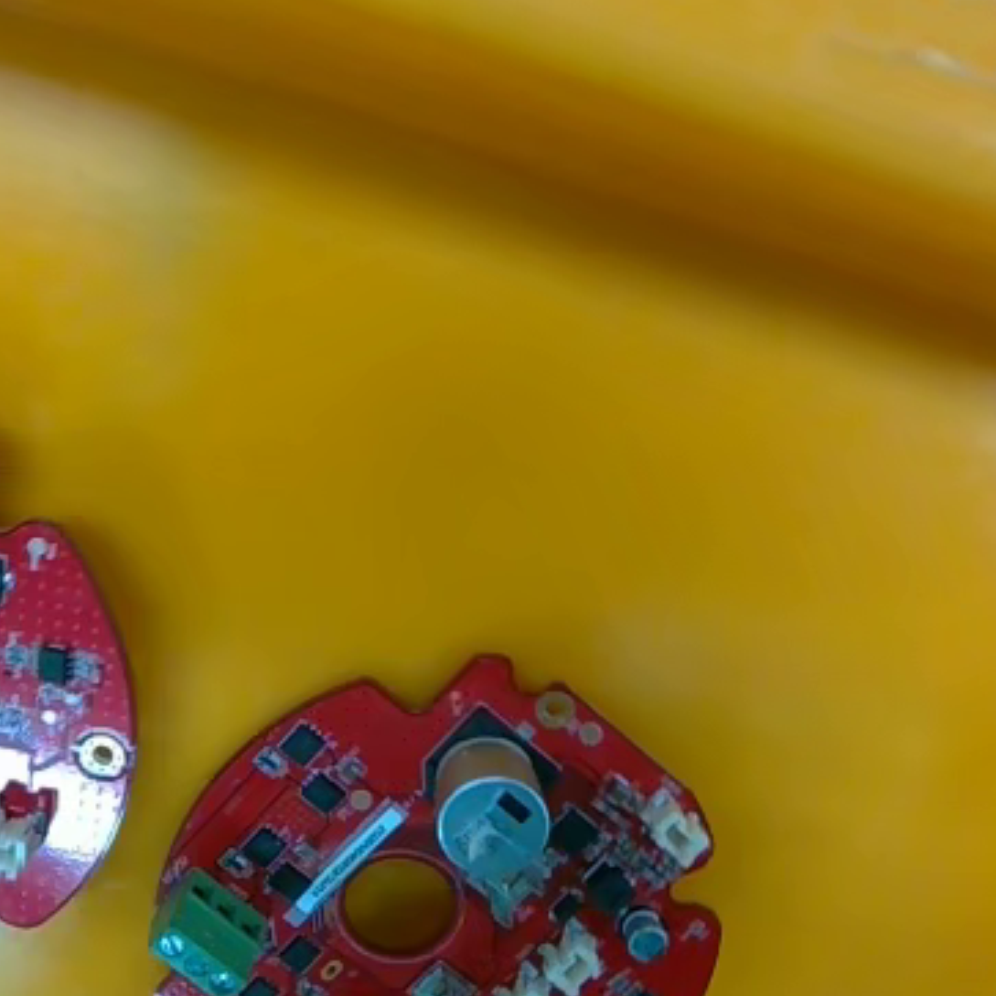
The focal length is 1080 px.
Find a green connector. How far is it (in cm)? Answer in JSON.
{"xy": [209, 937], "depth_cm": 16.5}
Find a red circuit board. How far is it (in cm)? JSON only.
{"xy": [377, 758], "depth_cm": 16.9}
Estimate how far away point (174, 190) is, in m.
0.138
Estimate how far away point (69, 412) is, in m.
0.148
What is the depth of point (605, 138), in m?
0.140
